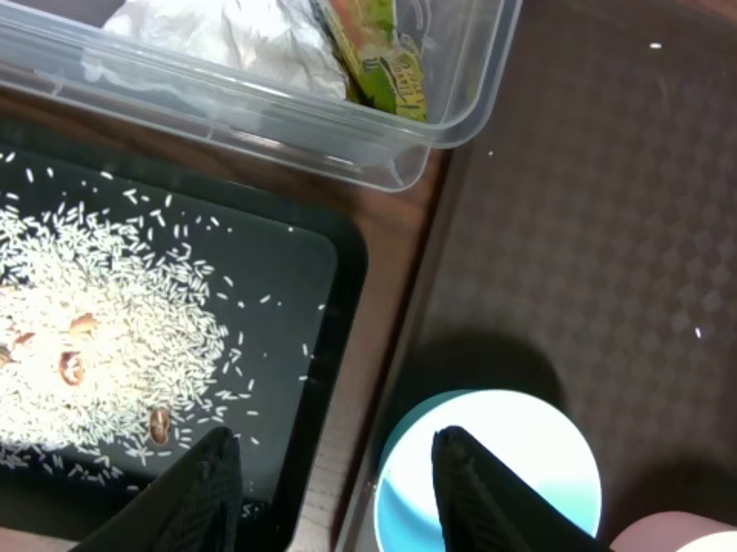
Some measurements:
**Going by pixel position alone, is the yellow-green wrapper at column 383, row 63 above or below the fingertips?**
The yellow-green wrapper at column 383, row 63 appears above the fingertips in the image.

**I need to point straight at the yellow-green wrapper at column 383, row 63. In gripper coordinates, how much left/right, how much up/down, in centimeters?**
It's 2.3 cm to the right and 6.0 cm up.

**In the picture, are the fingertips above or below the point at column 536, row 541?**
The fingertips appear above the point at column 536, row 541 in the picture.

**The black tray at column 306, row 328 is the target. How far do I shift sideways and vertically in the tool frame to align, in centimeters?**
The sideways and vertical offset from the gripper's axis to the black tray at column 306, row 328 is 1.5 cm to the left and 8.0 cm down.

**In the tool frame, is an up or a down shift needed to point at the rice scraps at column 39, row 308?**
In the end effector's frame, pointing straight at the rice scraps at column 39, row 308 requires the gripper to move down.

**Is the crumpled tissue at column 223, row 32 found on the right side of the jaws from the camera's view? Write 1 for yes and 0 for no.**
0

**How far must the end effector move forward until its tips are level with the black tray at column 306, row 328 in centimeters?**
Approximately 17.3 cm.

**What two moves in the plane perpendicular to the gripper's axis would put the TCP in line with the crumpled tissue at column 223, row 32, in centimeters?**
The sideways and vertical offset from the gripper's axis to the crumpled tissue at column 223, row 32 is 5.7 cm to the left and 7.3 cm up.

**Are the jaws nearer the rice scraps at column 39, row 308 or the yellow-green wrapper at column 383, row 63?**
It's the yellow-green wrapper that's closer.

